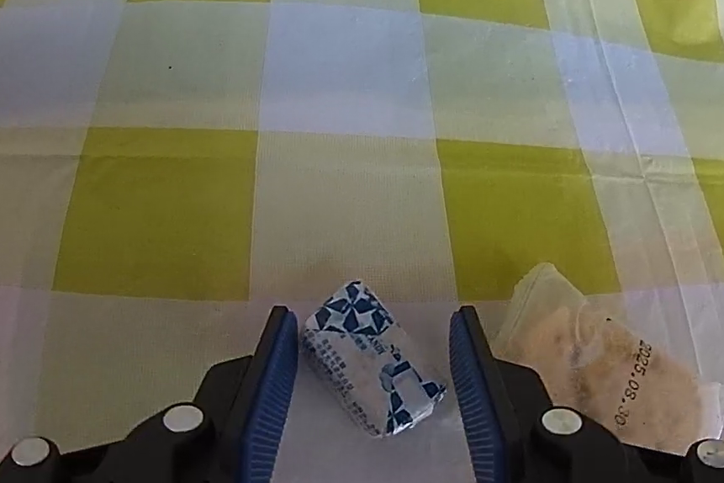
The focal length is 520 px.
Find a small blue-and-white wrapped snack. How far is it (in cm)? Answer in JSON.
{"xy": [374, 367], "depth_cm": 11.3}
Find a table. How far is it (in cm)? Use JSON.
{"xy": [289, 14], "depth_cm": 17.8}
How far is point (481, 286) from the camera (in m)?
0.143
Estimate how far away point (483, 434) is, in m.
0.081
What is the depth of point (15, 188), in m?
0.131
